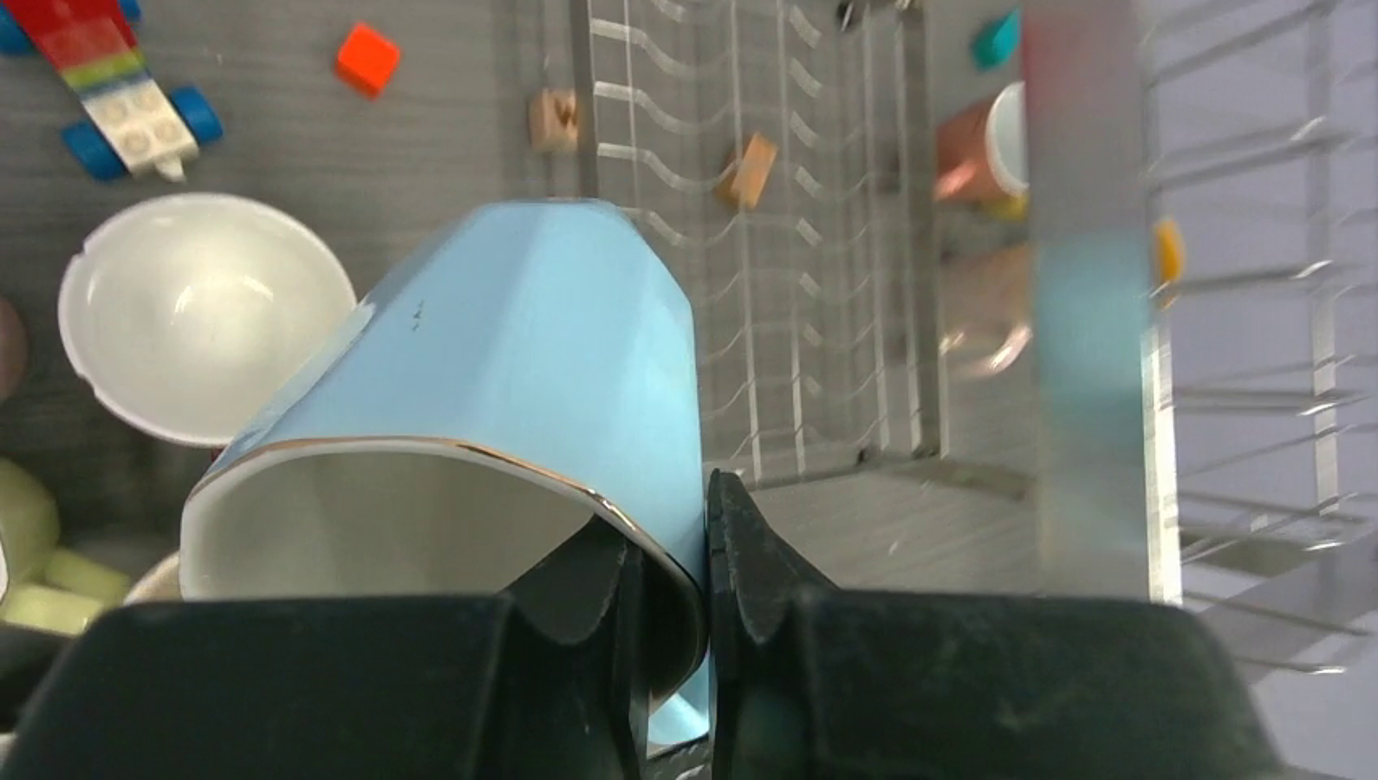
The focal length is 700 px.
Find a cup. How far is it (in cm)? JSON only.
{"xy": [983, 163], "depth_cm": 54.3}
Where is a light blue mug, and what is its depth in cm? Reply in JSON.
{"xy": [485, 418], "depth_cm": 9.9}
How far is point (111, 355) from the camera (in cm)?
29.8
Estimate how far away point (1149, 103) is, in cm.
15.9
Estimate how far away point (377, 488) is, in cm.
14.6
